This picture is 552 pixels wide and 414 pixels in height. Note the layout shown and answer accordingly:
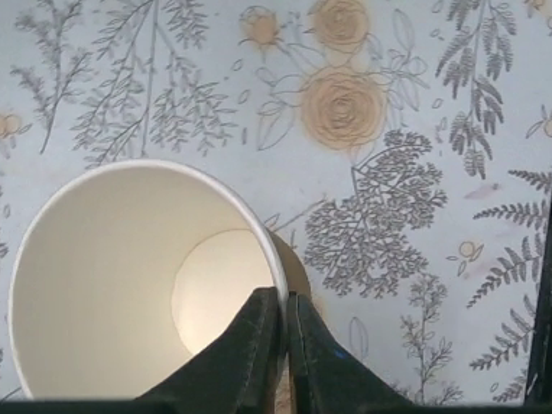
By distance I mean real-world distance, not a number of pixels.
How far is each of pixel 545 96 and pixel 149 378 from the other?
225mm

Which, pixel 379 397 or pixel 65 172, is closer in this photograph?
pixel 379 397

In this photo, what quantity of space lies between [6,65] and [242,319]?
21.8 cm

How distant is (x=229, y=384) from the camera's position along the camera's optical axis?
8.4 centimetres

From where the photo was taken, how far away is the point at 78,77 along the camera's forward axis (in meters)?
0.275

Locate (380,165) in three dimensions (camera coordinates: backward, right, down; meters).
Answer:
(-0.274, 0.051, -0.020)

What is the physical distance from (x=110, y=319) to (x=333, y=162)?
12.8cm

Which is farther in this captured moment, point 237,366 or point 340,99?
point 340,99

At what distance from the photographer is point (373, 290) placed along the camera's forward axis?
269 mm

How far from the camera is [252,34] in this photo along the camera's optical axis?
0.278 m

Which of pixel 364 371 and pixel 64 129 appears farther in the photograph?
pixel 64 129

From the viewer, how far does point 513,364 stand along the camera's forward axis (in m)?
0.268

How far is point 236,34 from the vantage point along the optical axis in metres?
0.277

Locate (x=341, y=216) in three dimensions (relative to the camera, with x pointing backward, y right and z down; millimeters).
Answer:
(-272, 32, 5)

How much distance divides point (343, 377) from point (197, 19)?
229 millimetres

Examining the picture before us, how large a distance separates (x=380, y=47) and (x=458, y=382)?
0.546 feet

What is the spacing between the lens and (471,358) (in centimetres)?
26.7

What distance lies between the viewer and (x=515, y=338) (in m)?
0.269

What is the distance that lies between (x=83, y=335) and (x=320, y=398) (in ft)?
0.436

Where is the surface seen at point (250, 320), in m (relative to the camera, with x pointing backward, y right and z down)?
(-0.118, -0.005, 0.024)

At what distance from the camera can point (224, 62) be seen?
0.276 meters
